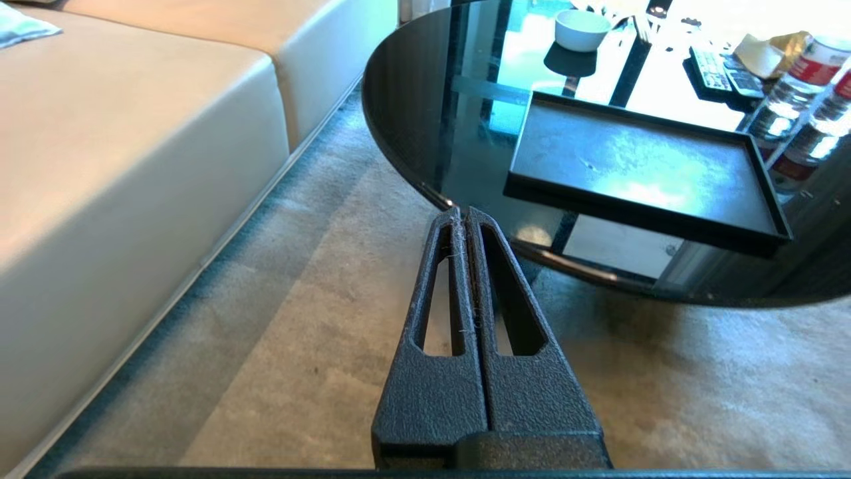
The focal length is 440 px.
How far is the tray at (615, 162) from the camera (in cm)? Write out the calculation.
Physical span ≈ 35.5 cm
Opposite edges: (518, 139), (777, 202)
Apparent span = √((777 - 518)² + (202 - 139)²) = 267 px
Depth = focal length · physical span / apparent span = 440 · 35.5 / 267 = 58.5 cm
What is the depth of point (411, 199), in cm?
120.4
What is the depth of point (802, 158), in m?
0.677
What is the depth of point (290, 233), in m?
1.103
